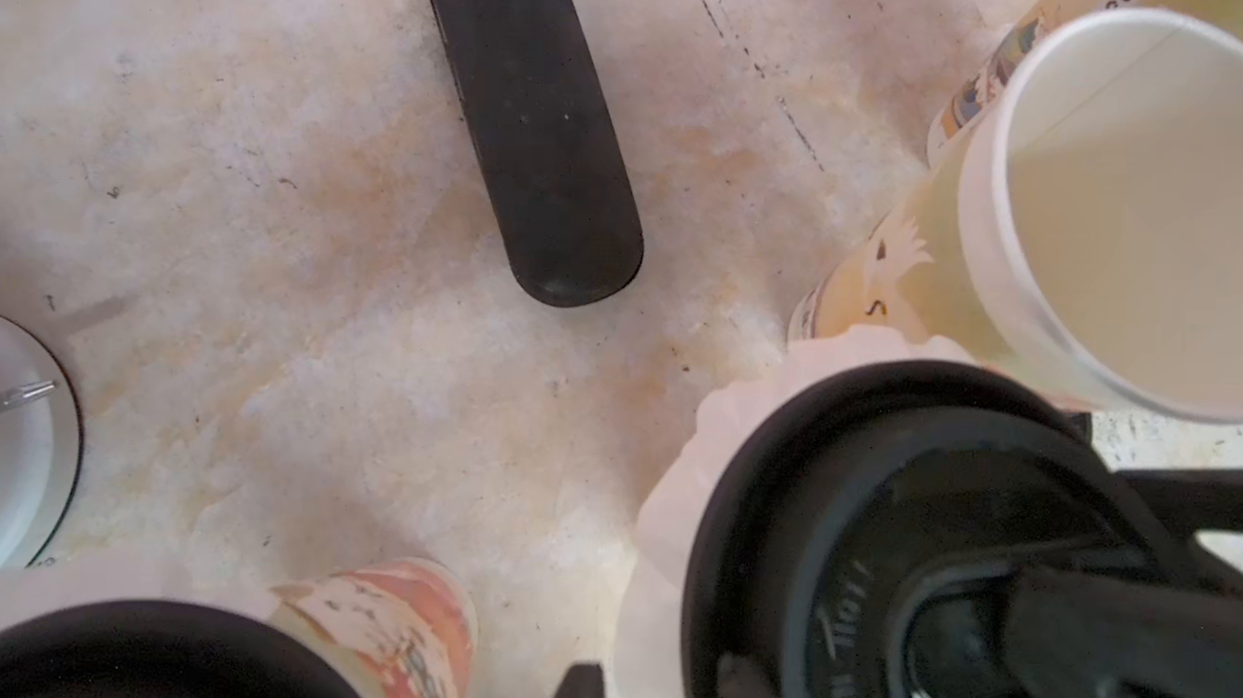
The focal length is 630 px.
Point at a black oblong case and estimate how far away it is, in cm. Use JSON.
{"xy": [532, 117], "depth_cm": 26.2}
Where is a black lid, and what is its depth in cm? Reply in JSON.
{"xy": [914, 583], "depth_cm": 9.4}
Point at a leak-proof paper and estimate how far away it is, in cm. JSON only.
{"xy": [674, 486], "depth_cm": 11.8}
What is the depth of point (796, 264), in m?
0.304
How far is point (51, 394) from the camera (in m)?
0.236
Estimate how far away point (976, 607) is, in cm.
9.7
